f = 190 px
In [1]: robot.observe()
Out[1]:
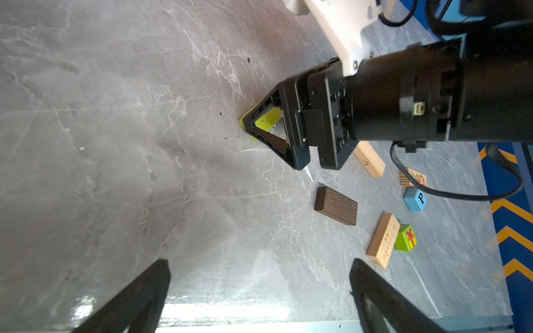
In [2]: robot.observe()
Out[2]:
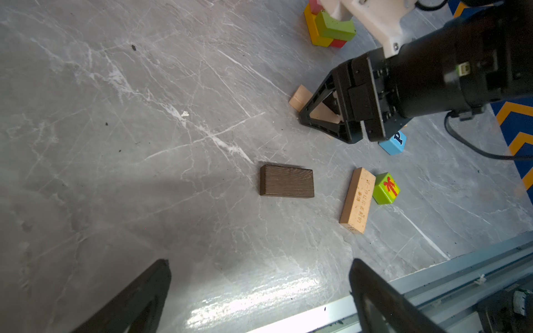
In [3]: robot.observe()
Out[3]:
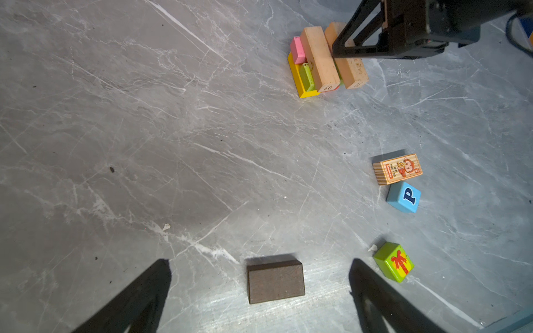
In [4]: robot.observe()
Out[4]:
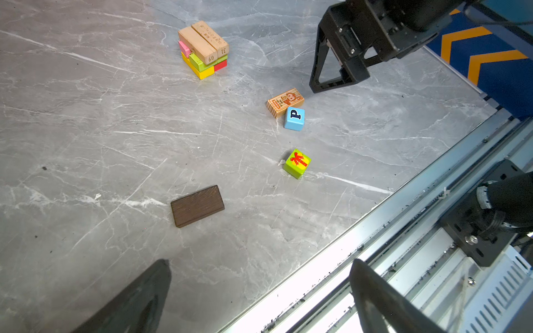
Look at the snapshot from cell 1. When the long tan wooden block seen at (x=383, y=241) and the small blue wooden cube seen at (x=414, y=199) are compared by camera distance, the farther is the small blue wooden cube.
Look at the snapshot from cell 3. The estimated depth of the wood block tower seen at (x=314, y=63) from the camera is 22.4 centimetres.
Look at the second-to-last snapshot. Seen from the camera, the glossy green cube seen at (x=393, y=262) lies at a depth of 21.6 centimetres.
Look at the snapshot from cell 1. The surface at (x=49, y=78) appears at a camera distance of 14.5 centimetres.
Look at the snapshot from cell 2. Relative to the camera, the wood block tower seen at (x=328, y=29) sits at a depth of 27.0 centimetres.
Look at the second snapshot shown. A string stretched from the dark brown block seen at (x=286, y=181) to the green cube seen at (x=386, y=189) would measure 14.3 centimetres.
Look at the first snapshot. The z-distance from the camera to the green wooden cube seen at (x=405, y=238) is 28.0 centimetres.
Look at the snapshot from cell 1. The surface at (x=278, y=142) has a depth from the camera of 17.1 centimetres.
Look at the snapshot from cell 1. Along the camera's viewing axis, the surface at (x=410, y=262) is 30.6 centimetres out.
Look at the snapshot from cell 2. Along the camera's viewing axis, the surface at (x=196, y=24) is 22.7 centimetres out.
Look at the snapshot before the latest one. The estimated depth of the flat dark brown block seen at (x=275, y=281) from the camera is 19.5 centimetres.
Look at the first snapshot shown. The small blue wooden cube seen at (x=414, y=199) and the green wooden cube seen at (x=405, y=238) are 7.5 centimetres apart.
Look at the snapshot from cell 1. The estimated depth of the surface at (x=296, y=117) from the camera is 13.5 centimetres.
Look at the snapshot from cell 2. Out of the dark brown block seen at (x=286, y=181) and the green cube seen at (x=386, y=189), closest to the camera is the dark brown block.
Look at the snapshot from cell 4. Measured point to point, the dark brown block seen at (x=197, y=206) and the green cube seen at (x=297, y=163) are 14.4 centimetres apart.
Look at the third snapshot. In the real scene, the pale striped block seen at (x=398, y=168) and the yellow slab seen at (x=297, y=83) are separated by 17.1 centimetres, point to point.
